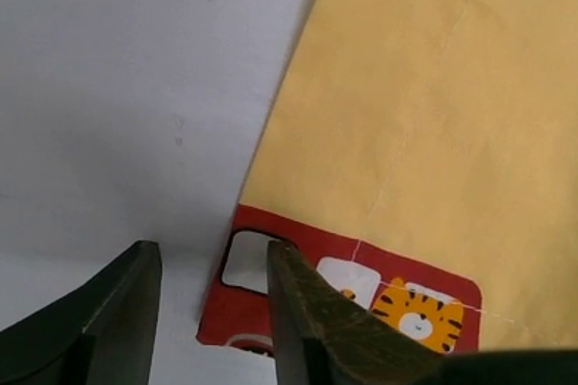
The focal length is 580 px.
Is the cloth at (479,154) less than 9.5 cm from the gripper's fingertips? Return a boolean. true
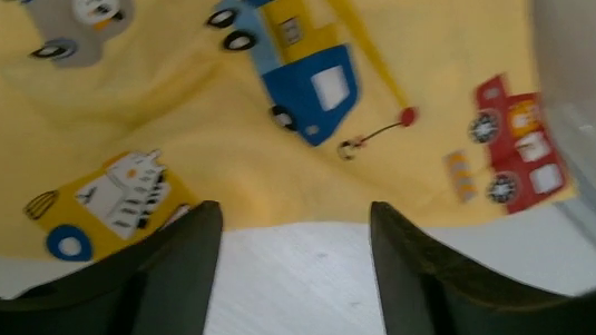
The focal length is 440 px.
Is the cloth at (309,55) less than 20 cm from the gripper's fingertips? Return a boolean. true
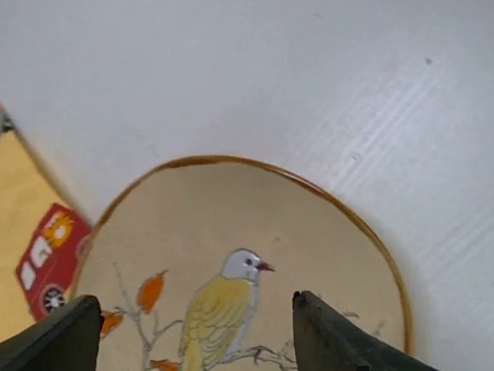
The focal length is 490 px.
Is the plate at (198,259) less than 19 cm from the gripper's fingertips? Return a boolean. true
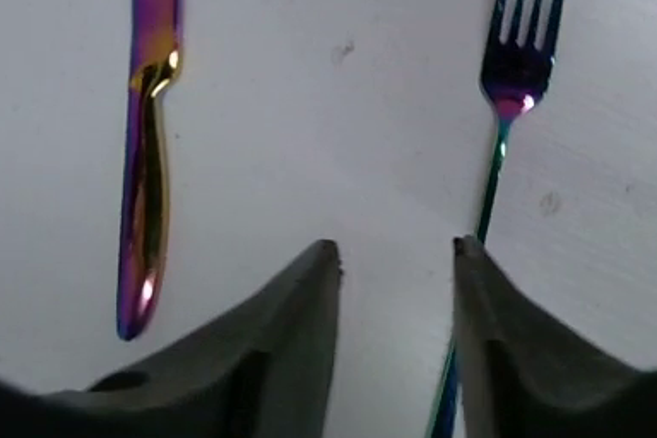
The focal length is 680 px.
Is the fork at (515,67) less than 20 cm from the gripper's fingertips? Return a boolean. true
